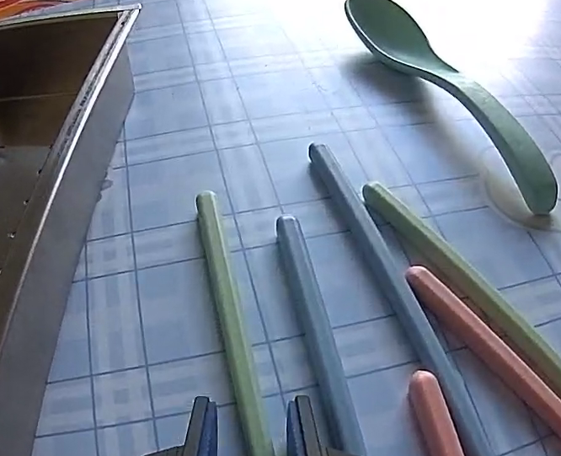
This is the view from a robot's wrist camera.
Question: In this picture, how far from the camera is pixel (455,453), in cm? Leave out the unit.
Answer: 11.6

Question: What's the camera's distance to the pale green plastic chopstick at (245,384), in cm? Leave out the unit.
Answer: 12.8

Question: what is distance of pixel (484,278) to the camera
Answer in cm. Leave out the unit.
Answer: 16.1

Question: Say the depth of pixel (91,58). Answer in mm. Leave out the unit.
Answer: 209

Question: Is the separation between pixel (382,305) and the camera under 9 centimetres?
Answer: nope

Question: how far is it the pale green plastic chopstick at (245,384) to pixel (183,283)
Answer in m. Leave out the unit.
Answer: 0.042

